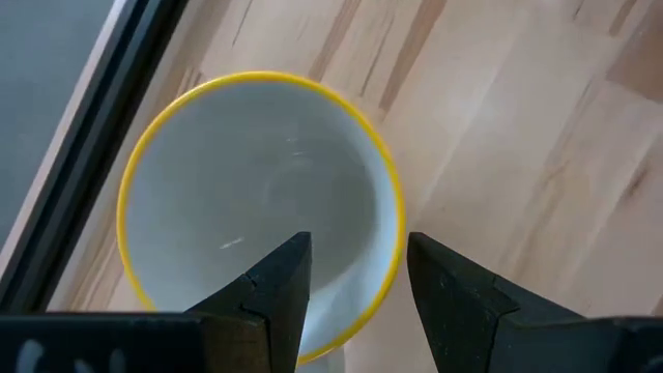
How does the arm need to move the fingertips, in the gripper frame, to reach the cream mug at pixel [256, 153]?
a: 4 centimetres to the right / 2 centimetres up / 3 centimetres forward
b: 4 centimetres to the left / 2 centimetres up / 3 centimetres forward
c: 4 centimetres to the left / 2 centimetres down / 3 centimetres forward
d: 4 centimetres to the right / 2 centimetres down / 3 centimetres forward
b: 4 centimetres to the left / 2 centimetres up / 3 centimetres forward
